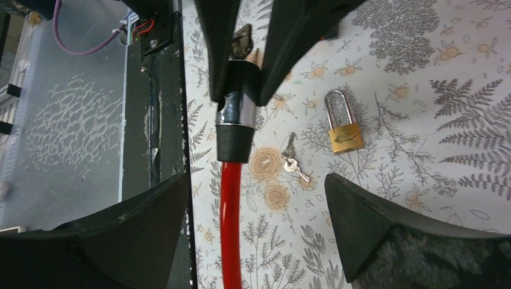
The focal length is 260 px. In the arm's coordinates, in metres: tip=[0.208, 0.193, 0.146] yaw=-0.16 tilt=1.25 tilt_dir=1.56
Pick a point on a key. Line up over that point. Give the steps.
Key: pixel (291, 164)
Going straight down, the gripper lands at: (315, 206)
Gap right in the picture ≈ -0.022 m
Gap up in the picture ≈ 0.048 m
Picture right, in the arm's axes = (cos(yaw), sin(yaw)) = (cos(-0.16), sin(-0.16)) = (0.987, -0.159)
Picture up, in the arm's axes = (-sin(yaw), cos(yaw)) = (0.159, 0.987)
Move = gap right × picture right + gap up × picture up = -0.022 × (0.987, -0.159) + 0.048 × (0.159, 0.987) = (-0.014, 0.051) m
Goal = tip + move = (0.208, 0.193) + (-0.014, 0.051) = (0.194, 0.244) m
Distance to move = √((-0.014)² + 0.051²) = 0.053 m
Lined up to begin with (within 0.02 m)? 0.053 ≥ 0.02, so no
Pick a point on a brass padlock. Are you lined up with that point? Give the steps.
Brass padlock: pixel (344, 133)
Going straight down, the gripper lands at: (315, 206)
Gap right in the picture ≈ 0.039 m
Gap up in the picture ≈ 0.069 m
Picture right, in the arm's axes = (cos(yaw), sin(yaw)) = (cos(-0.16), sin(-0.16)) = (0.987, -0.159)
Picture up, in the arm's axes = (-sin(yaw), cos(yaw)) = (0.159, 0.987)
Move = gap right × picture right + gap up × picture up = 0.039 × (0.987, -0.159) + 0.069 × (0.159, 0.987) = (0.049, 0.062) m
Goal = tip + move = (0.208, 0.193) + (0.049, 0.062) = (0.257, 0.255) m
Distance to move = √(0.049² + 0.062²) = 0.079 m
Lined up (within 0.02 m)? 0.079 ≥ 0.02, so no
